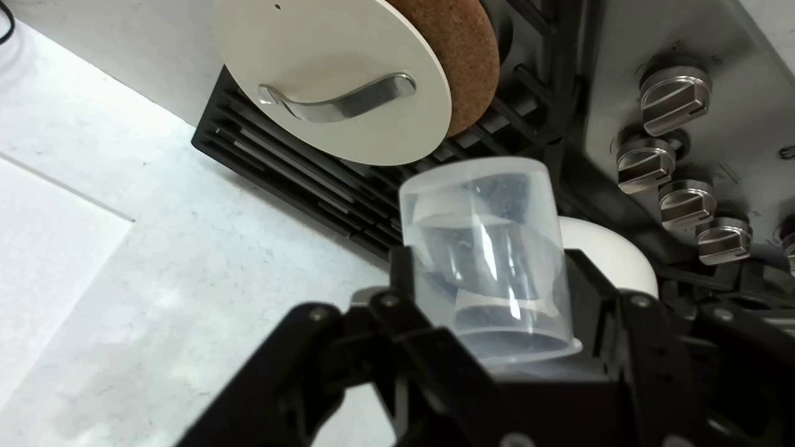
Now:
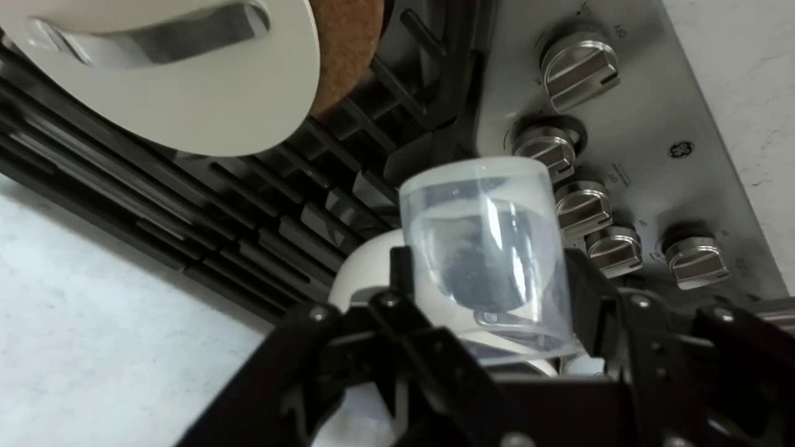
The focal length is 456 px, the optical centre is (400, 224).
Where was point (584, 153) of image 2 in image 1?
[687, 156]
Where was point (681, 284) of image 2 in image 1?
[792, 272]
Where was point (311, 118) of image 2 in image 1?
[446, 139]
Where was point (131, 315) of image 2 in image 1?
[314, 268]
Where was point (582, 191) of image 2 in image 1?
[687, 189]
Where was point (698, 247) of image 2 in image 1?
out of view
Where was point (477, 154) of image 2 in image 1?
[585, 159]
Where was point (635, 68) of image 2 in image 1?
[734, 87]
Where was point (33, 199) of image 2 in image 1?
[249, 184]
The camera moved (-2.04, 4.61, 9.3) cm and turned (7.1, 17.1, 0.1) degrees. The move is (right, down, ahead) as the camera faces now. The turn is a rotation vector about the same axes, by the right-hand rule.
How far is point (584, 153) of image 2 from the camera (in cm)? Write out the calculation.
In image 1: (687, 156)
Lens distortion: small
Corrected for the turn = (687, 156) rotated by (-7.1, -17.1, -0.1) degrees = (521, 218)
Parallax in y = 218 - 153 = 65 px
Pixels from centre = 218 - 224 = -6 px
Depth = (focal length * move down - pixels from centre * move ahead) / parallax = (456 * 4.61 - (-6) * 9.3) / 65 = (2102.16 - (-55.8)) / 65 = 2157.96 / 65 = 33.2 cm
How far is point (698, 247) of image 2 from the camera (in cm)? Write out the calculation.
In image 1: out of view, so can't triangulate
Depth by eye ~ 37.5 cm
